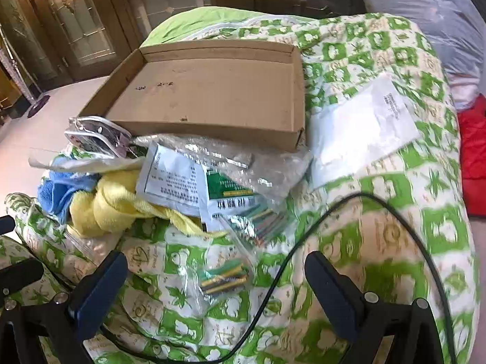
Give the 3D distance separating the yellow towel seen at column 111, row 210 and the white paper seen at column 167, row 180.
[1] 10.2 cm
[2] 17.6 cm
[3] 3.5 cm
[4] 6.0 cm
4
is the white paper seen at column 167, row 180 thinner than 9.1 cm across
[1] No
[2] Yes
2
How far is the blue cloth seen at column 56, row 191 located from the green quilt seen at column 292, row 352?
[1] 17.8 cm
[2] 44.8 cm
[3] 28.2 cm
3
